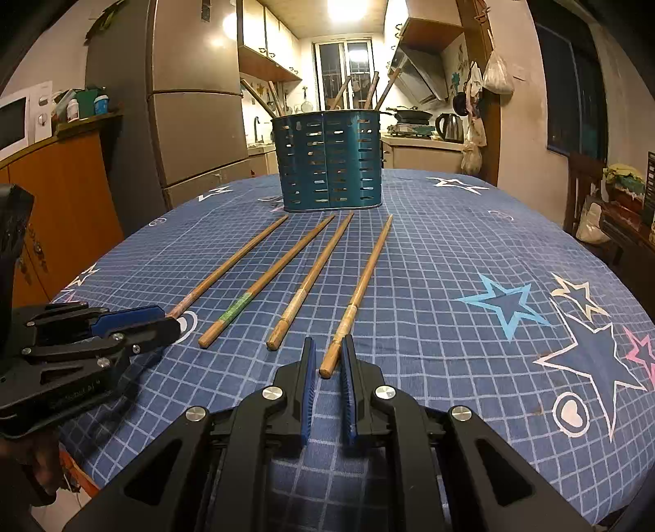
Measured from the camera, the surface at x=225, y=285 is 200 millimetres away.
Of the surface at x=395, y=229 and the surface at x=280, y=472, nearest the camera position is the surface at x=280, y=472.
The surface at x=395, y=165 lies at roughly 1386 millimetres from the camera.
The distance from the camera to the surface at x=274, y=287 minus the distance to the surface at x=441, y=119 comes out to -1099 millimetres.
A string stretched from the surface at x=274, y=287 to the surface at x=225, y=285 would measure 45 millimetres.
